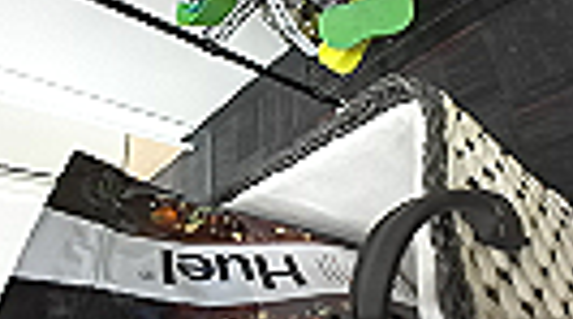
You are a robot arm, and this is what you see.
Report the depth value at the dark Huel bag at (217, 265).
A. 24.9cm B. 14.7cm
A. 24.9cm

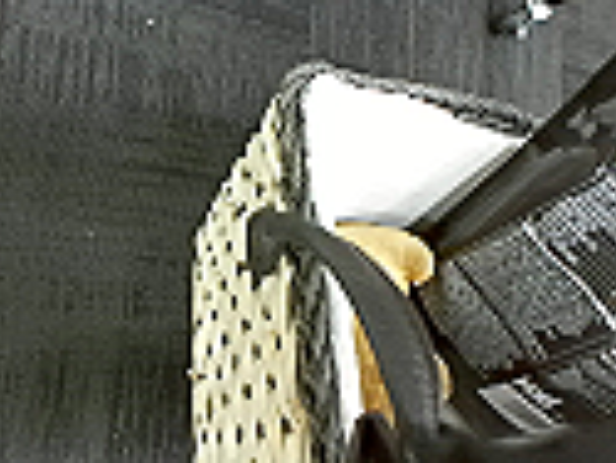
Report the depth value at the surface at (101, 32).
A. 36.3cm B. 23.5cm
A. 36.3cm

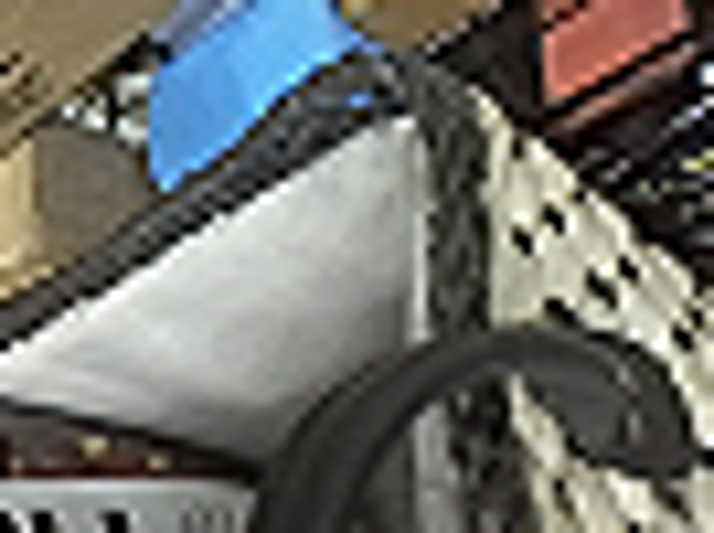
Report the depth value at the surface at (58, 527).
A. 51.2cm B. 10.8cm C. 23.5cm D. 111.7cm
C. 23.5cm

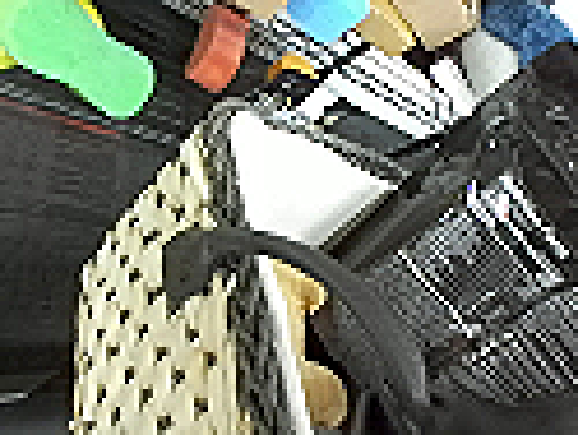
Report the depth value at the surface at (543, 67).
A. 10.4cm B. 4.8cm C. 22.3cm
C. 22.3cm

